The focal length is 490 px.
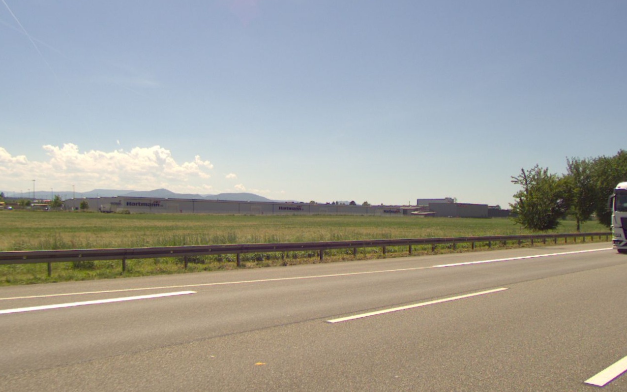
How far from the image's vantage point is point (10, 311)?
7.27m

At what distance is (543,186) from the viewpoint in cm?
4744

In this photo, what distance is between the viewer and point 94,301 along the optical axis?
346 inches

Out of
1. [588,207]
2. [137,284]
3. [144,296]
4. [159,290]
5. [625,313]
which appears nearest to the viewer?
[625,313]

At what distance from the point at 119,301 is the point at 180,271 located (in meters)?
5.36

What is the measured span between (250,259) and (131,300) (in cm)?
977

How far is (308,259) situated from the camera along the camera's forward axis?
57.2 feet

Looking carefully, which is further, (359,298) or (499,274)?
(499,274)

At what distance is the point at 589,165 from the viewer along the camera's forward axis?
55.5 m

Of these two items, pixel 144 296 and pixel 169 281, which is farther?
pixel 169 281

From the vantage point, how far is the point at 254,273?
13067 millimetres

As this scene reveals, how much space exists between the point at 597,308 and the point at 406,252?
1319cm

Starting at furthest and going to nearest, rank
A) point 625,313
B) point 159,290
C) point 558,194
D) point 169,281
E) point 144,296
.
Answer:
point 558,194 → point 169,281 → point 159,290 → point 144,296 → point 625,313

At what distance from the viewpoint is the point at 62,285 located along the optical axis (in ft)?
33.9

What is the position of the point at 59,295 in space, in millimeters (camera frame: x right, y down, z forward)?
(-4905, 1841, 8995)

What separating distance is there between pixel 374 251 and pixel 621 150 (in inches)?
2368

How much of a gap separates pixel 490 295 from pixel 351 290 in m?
2.71

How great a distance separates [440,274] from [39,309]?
9796 millimetres

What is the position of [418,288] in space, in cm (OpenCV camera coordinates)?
(223, 191, 1056)

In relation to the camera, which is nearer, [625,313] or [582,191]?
[625,313]

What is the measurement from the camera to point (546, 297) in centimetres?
987

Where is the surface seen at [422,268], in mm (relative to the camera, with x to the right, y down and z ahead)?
(3244, 2135, 14981)

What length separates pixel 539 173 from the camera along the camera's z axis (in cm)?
4866
